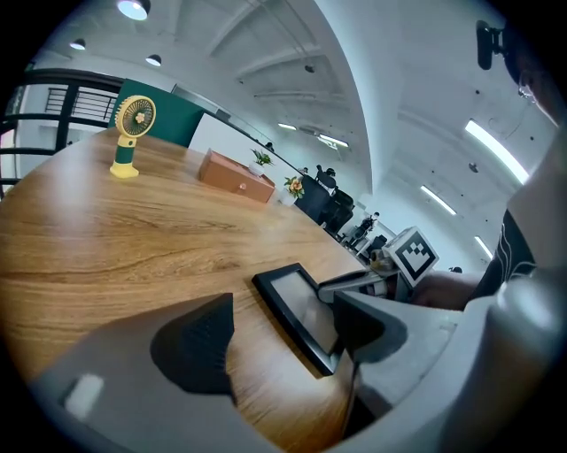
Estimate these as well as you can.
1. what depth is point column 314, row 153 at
Approximately 509 cm.
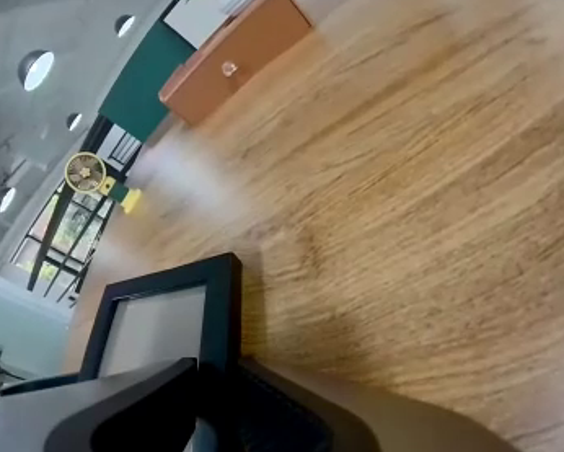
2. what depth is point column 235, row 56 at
Approximately 30 cm.
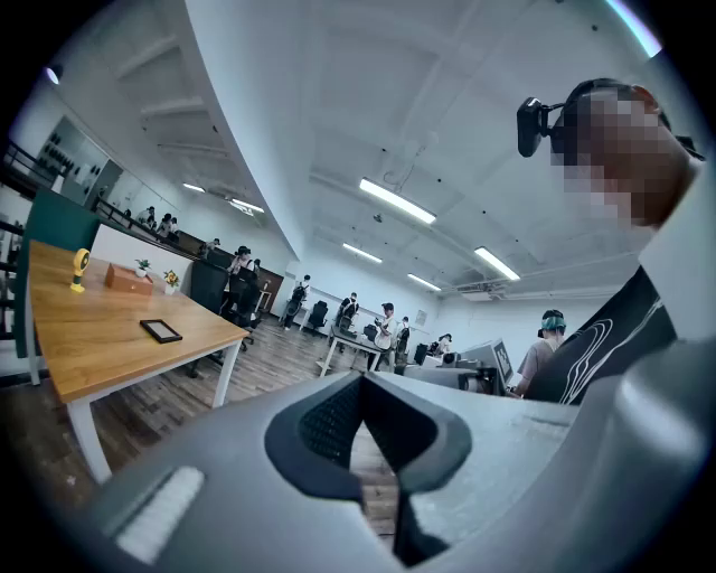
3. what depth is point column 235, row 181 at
Approximately 372 cm.
